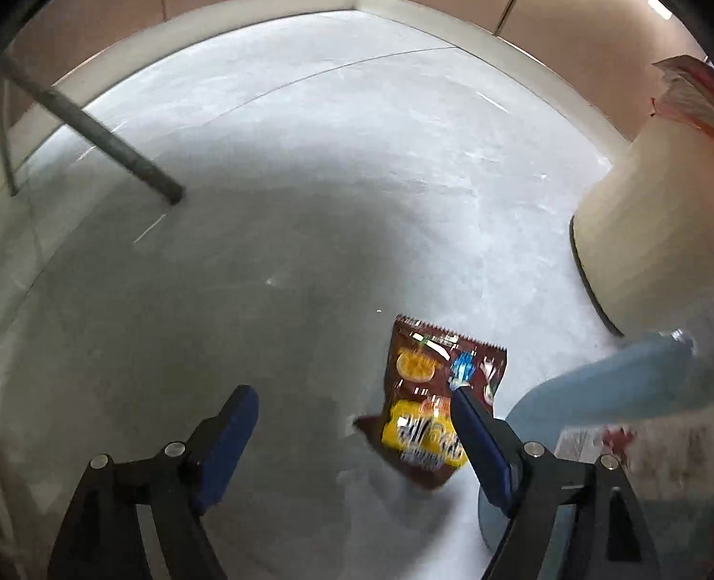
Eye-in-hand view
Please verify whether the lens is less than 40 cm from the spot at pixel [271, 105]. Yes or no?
yes

